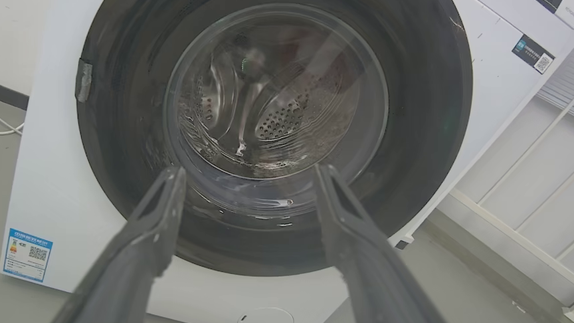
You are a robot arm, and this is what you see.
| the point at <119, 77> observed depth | 36.9 cm |
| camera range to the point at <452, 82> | 41.3 cm |
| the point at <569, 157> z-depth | 186.2 cm |
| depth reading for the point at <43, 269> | 53.1 cm |
